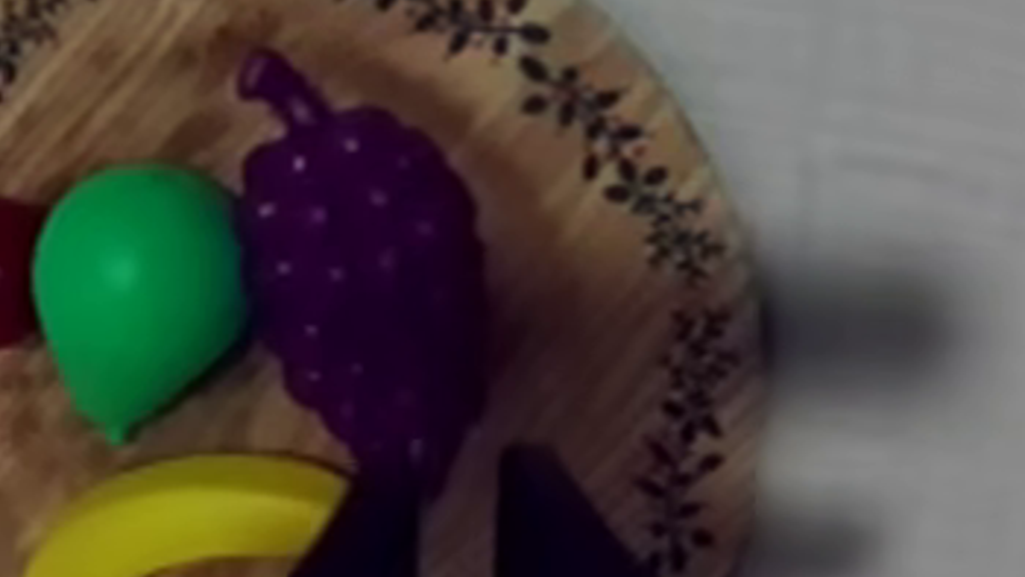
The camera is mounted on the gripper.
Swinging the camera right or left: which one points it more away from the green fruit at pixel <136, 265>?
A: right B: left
A: right
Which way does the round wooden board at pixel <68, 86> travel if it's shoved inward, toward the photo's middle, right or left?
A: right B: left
A: right
